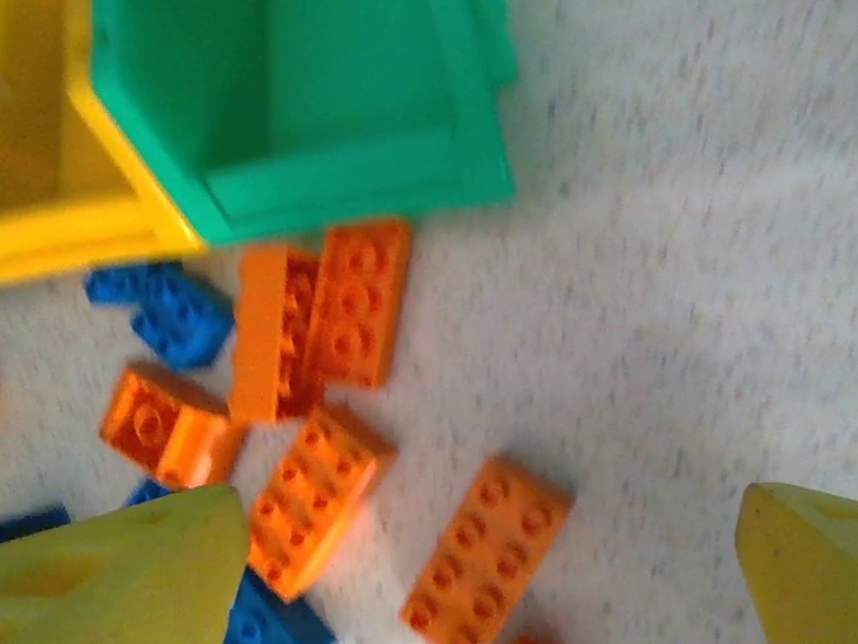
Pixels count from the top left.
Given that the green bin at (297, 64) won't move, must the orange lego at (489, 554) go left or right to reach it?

left

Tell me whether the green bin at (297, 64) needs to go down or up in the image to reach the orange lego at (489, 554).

down

